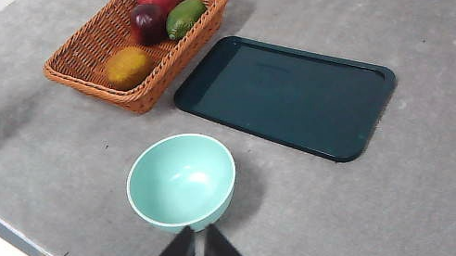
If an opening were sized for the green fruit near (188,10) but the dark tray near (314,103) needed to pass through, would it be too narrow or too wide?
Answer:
too narrow
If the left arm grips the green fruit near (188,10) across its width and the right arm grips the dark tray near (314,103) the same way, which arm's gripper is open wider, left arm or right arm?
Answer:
right arm
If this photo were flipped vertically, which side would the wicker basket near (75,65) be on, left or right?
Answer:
left
